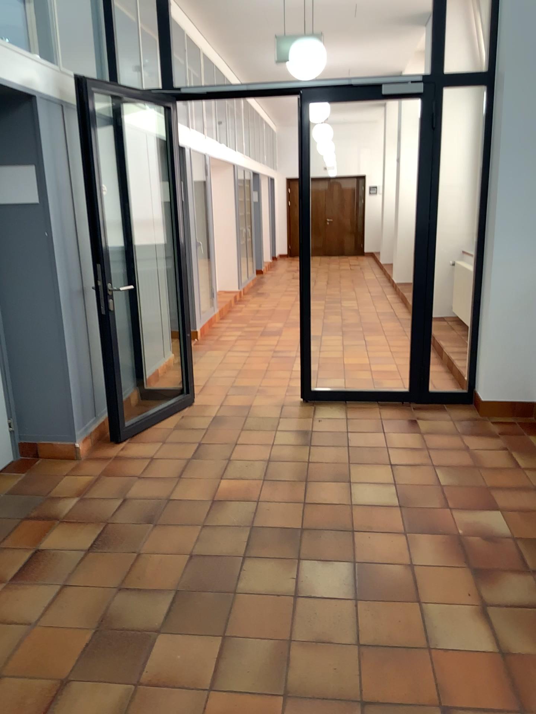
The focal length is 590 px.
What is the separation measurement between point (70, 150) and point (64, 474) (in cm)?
192

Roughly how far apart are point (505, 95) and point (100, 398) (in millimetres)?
3281

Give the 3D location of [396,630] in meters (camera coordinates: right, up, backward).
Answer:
(0.48, -1.03, -2.17)

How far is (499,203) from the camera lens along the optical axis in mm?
3924

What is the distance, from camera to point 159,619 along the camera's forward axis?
7.39ft

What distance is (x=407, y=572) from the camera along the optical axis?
2498mm

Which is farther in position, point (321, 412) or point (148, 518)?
point (321, 412)

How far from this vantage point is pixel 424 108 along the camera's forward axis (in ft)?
13.7

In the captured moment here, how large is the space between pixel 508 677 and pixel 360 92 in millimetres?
3565

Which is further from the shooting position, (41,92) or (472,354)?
(472,354)

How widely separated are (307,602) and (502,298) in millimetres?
2636

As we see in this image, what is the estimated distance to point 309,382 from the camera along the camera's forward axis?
4777 mm

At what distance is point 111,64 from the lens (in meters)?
4.36

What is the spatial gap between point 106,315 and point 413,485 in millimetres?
2148

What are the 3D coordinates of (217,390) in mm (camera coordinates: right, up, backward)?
(-402, -339, -4836)

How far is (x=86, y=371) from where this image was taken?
12.5 ft

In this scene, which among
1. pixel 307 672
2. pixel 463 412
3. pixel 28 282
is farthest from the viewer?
pixel 463 412

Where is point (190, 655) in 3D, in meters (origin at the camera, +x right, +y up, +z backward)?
(-0.27, -1.08, -2.08)

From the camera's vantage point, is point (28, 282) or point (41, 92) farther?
point (28, 282)

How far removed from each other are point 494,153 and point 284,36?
1.82 meters

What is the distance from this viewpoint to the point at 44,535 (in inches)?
111

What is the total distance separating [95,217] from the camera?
3656 millimetres

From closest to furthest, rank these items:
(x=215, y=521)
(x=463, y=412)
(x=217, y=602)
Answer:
(x=217, y=602) < (x=215, y=521) < (x=463, y=412)
